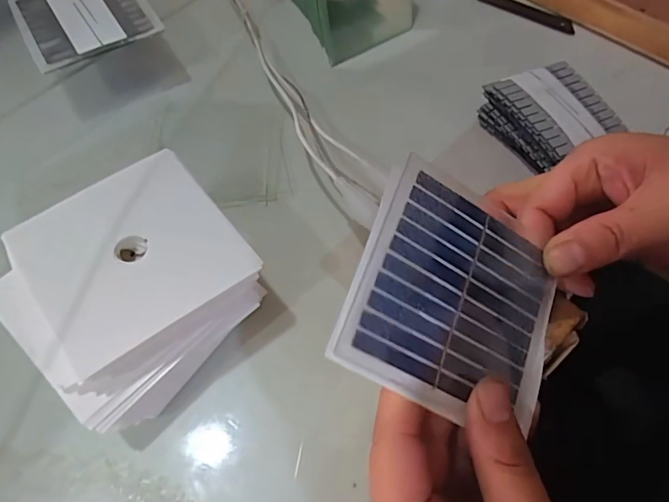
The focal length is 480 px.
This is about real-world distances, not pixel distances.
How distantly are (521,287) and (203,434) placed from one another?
188mm

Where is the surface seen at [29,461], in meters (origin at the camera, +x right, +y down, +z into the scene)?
(-0.165, 0.113, 0.259)

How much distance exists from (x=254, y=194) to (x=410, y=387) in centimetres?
20.7

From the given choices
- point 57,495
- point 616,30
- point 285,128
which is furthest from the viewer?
point 616,30

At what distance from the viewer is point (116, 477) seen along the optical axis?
25.4 cm

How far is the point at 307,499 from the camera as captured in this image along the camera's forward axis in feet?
0.845

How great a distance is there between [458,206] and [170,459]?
0.204m

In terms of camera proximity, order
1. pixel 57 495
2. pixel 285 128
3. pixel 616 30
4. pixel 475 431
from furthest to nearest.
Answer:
pixel 616 30 > pixel 285 128 > pixel 57 495 > pixel 475 431

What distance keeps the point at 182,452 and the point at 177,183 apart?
149 millimetres

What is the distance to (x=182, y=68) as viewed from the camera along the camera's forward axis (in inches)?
15.82

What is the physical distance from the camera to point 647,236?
20.2 cm

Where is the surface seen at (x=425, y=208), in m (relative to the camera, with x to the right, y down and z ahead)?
(0.038, -0.018, 0.198)

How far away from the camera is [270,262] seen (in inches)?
12.59

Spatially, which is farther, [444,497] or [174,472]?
[174,472]

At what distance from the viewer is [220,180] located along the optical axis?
349mm

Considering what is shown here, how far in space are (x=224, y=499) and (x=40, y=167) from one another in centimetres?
26.5

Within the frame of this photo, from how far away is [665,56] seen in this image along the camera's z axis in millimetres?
410

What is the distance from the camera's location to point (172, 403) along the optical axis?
10.85 inches

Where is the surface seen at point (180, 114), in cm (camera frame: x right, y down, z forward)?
(-12.3, -10.9, 38.1)

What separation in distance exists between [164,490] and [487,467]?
0.576 ft

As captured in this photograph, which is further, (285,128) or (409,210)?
(285,128)

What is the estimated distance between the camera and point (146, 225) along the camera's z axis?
0.830ft

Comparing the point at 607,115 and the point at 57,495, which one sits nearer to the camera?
the point at 57,495
